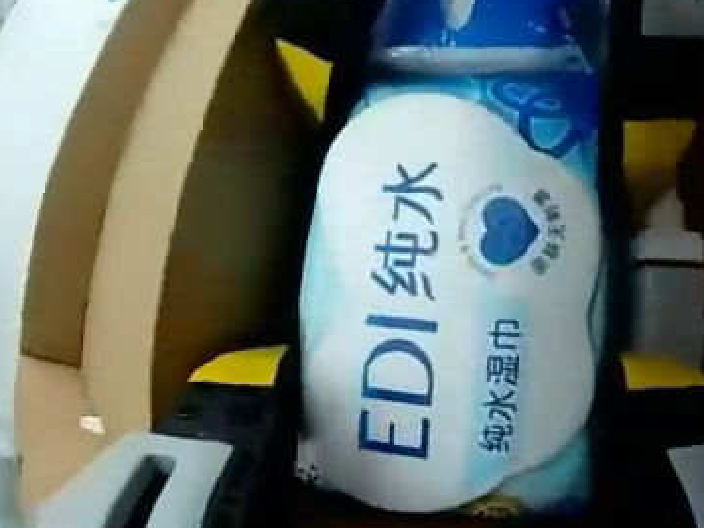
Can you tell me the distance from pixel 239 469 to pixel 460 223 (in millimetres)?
72

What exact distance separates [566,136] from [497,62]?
0.111 ft

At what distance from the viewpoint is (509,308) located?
0.089 meters

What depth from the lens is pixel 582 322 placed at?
88 millimetres

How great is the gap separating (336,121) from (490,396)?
0.094 m

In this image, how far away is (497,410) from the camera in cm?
8.6

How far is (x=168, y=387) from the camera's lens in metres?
0.094

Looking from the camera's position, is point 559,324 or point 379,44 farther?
point 379,44

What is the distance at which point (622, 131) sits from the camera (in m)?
0.084

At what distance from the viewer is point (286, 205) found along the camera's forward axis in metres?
0.129

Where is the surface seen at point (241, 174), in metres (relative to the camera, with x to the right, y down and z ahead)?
(-0.031, -0.023, 0.112)

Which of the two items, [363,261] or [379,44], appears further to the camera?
[379,44]

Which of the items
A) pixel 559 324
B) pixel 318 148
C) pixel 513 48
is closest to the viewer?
pixel 559 324

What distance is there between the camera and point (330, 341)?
104 mm

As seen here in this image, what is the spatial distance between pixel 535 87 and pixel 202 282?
0.354ft

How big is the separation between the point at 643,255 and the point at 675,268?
12 mm

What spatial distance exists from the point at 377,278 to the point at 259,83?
0.216 feet

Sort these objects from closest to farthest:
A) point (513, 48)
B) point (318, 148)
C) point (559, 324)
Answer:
point (559, 324)
point (513, 48)
point (318, 148)

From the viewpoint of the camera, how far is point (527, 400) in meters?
0.084

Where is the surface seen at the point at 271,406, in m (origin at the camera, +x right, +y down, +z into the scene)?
(-0.019, 0.032, 0.089)

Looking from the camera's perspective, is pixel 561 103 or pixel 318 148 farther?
pixel 318 148

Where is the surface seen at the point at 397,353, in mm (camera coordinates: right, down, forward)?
(10, 21, 96)

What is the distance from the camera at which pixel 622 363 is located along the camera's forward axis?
0.288ft
